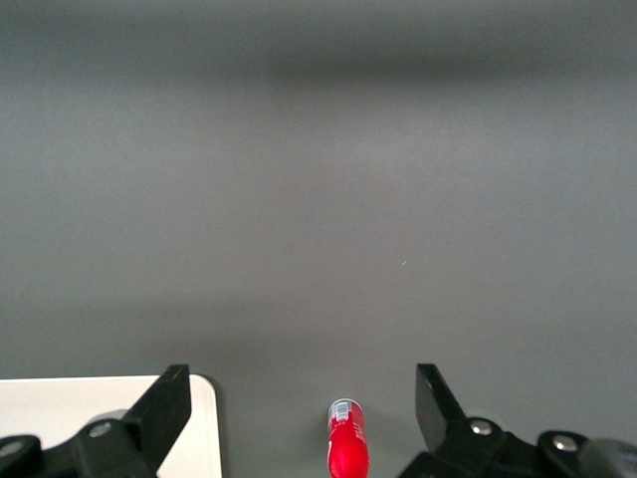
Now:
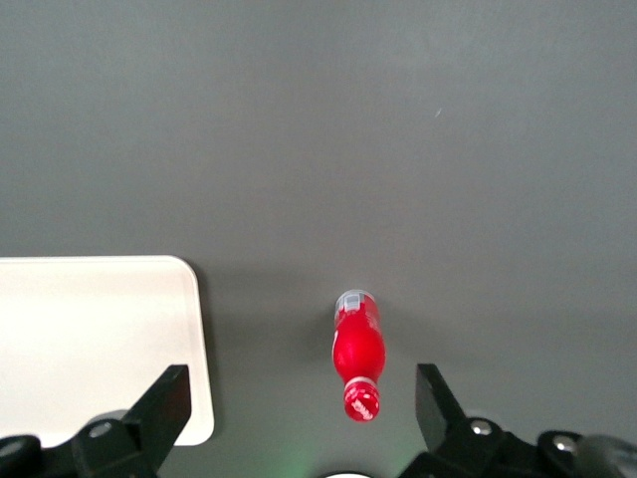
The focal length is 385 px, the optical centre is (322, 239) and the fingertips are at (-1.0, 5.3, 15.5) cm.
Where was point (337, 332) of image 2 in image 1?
[331, 441]
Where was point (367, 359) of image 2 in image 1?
[355, 469]
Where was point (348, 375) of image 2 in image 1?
out of view
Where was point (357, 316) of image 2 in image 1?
[346, 425]
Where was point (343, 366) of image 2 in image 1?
[336, 475]
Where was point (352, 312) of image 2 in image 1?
[342, 421]
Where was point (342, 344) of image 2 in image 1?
[335, 453]
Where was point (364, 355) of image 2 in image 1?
[353, 465]
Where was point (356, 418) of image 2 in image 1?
out of view
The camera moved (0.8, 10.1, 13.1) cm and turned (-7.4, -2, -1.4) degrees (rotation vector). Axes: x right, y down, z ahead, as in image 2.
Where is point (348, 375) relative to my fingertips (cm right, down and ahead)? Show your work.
Match in image 1: out of view, so can't triangulate
Estimated depth ≈ 33.4 cm
Right of the camera = (x - centre x) · depth / focal length = (348 - 322) · 33.4 / 385 = 2.3 cm
Down from the camera = (y - centre y) · depth / focal length = (375 - 239) · 33.4 / 385 = 11.8 cm
Offset = (right, down, depth) - fingertips = (2.3, 11.8, 33.4) - (-1.0, 5.3, 15.5) = (3.3, 6.5, 17.9) cm
Between the fingers? no
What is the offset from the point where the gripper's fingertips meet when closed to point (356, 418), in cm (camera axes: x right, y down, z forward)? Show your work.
Match in image 1: out of view, so can't triangulate
Estimated depth ≈ 30.3 cm
Right of the camera = (x - centre x) · depth / focal length = (356 - 322) · 30.3 / 385 = 2.7 cm
Down from the camera = (y - centre y) · depth / focal length = (418 - 239) · 30.3 / 385 = 14.1 cm
Offset = (right, down, depth) - fingertips = (2.7, 14.1, 30.3) - (-1.0, 5.3, 15.5) = (3.7, 8.8, 14.8) cm
Between the fingers? no
